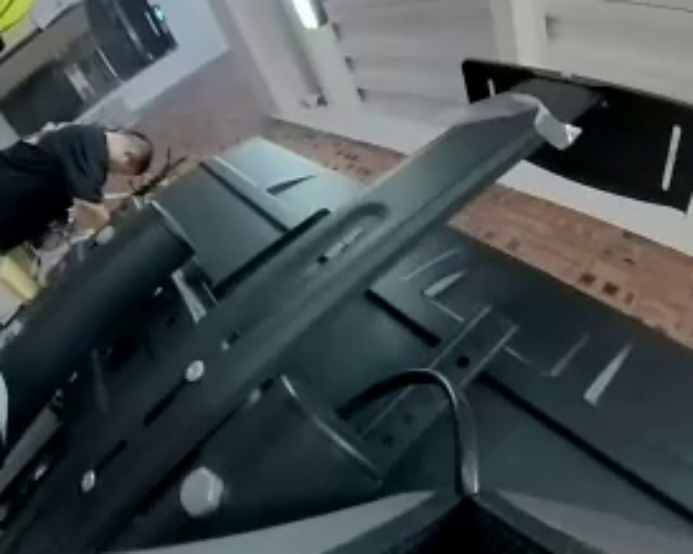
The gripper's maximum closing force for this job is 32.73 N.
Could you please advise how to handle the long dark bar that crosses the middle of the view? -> Grip firmly, avoiding its edges.
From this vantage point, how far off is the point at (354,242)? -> ~22.1 cm.
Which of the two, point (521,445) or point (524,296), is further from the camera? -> Point (524,296).
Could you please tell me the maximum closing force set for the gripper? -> The maximum closing force is 32.73 N.
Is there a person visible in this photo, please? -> Yes, there is a person in view.
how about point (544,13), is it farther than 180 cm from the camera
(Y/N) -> N.
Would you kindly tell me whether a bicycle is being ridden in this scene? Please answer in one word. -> No
